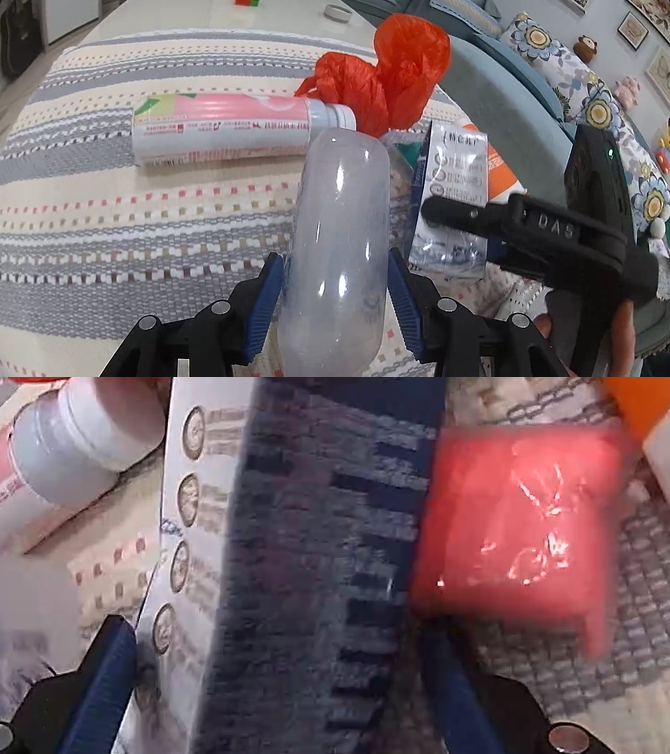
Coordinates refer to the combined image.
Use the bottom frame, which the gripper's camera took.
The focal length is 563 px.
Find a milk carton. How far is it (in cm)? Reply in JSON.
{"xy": [286, 540], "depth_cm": 9.0}
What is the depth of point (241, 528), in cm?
8.7
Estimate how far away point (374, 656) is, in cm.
9.9
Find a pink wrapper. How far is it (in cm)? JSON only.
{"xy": [513, 531], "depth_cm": 9.7}
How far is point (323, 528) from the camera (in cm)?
9.2
